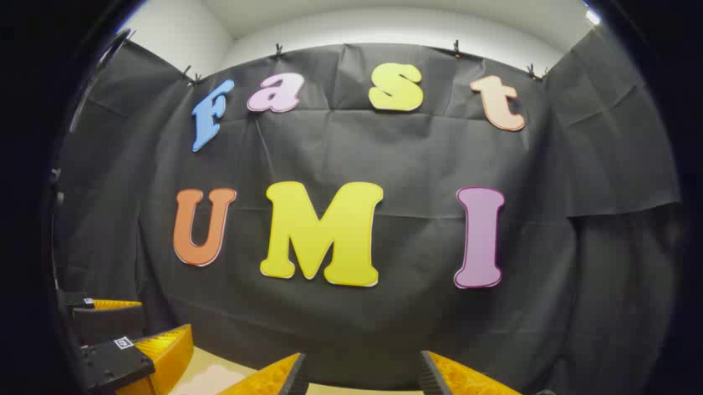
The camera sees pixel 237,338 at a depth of 774 mm.
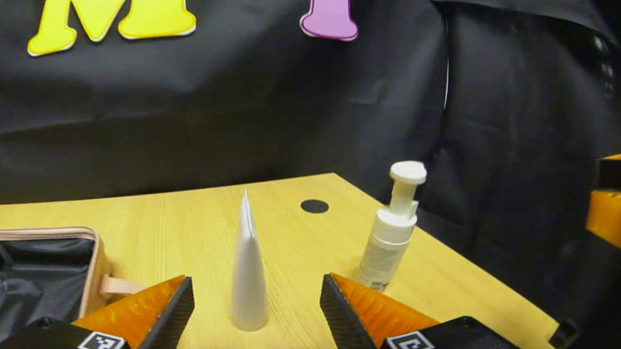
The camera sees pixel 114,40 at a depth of 310 mm.
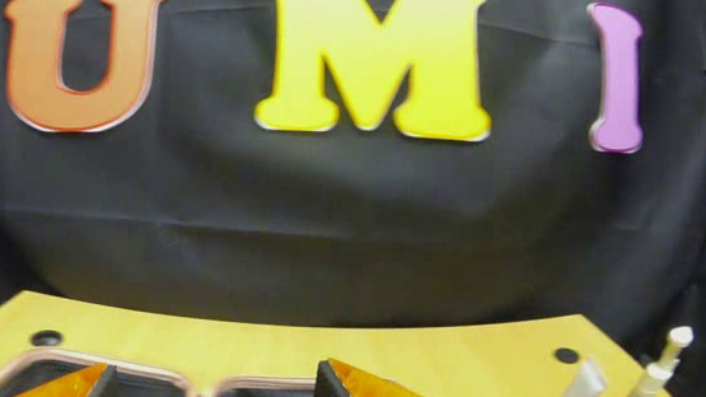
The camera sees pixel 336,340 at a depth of 592 mm.
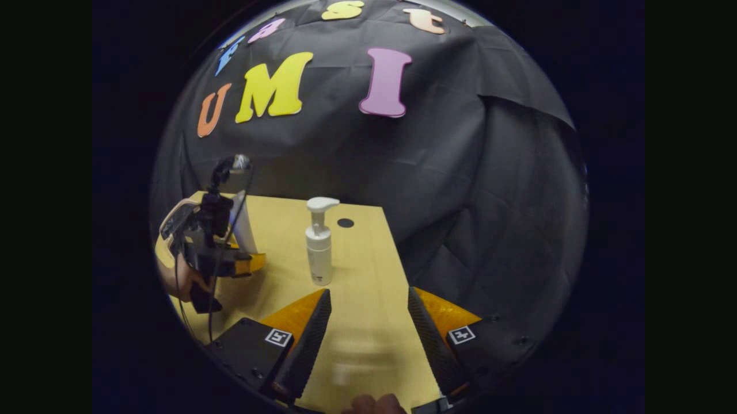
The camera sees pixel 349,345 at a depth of 260 mm.
